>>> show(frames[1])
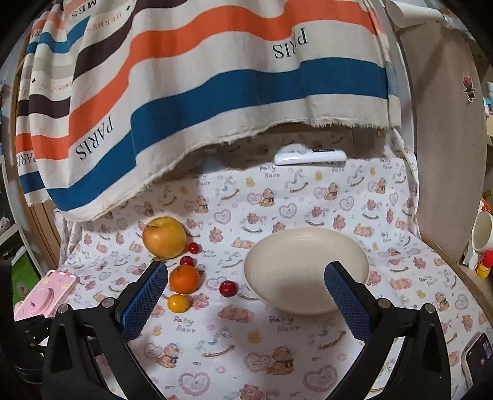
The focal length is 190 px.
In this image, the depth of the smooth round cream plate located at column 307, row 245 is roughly 12.9 inches.
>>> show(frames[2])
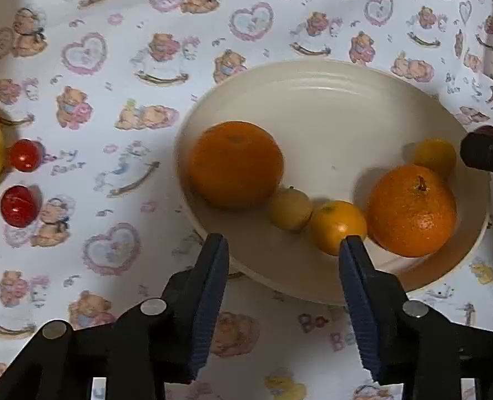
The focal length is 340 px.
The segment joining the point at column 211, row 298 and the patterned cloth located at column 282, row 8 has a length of 9.3 inches.
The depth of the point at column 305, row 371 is 5.7 inches.
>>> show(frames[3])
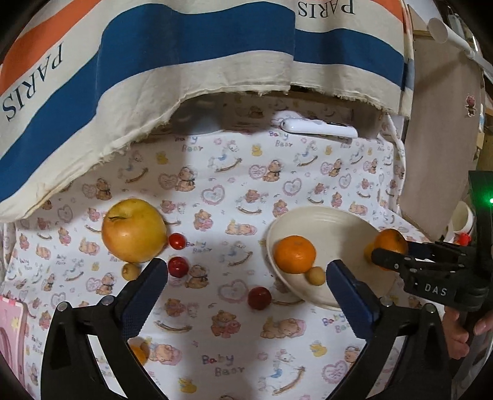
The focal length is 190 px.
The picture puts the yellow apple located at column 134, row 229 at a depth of 7.6 inches.
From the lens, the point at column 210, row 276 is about 8.8 inches away.
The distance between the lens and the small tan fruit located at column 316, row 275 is 7.8 inches.
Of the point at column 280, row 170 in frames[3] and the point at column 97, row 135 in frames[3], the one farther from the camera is the point at column 280, row 170 in frames[3].
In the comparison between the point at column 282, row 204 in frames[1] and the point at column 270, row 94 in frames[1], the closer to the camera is the point at column 270, row 94 in frames[1].
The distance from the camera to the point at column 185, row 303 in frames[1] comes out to 9.1 inches.
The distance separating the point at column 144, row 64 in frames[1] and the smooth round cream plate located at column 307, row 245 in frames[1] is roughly 16.5 inches.
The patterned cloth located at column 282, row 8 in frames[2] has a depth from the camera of 9.5 inches.
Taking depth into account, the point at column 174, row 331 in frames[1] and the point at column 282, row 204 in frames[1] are 11.6 inches apart.
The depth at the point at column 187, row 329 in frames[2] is 3.0 inches.
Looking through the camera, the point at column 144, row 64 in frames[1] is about 7.7 inches away.
